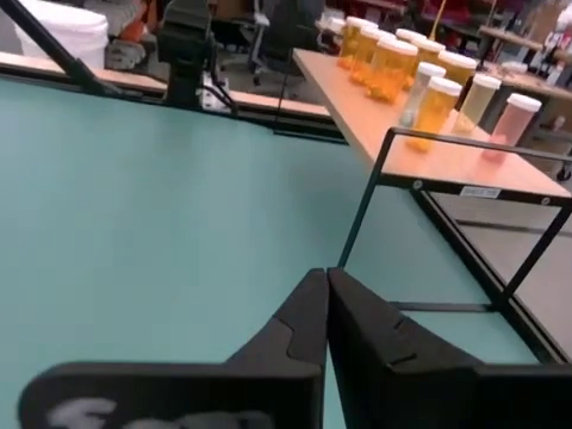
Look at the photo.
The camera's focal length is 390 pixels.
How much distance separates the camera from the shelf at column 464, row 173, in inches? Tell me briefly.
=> Approximately 12.8 in.
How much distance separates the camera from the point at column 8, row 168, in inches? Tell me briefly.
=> Approximately 16.7 in.
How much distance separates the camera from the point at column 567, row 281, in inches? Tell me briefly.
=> Approximately 85.2 in.
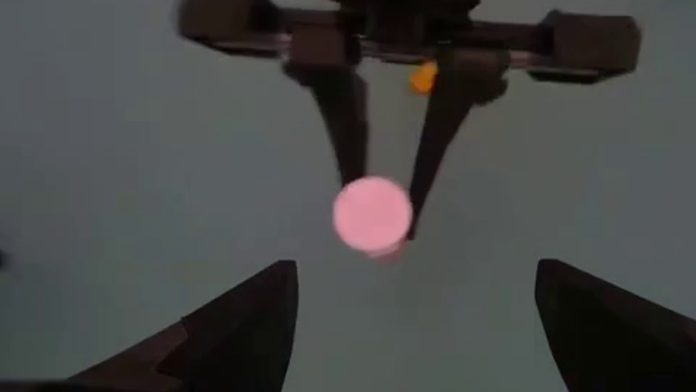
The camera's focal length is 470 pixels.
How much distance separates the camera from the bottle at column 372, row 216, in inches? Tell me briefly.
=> Approximately 5.6 in.
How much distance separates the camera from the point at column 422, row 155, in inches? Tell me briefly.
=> Approximately 7.9 in.
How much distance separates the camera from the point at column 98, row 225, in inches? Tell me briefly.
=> Approximately 12.7 in.
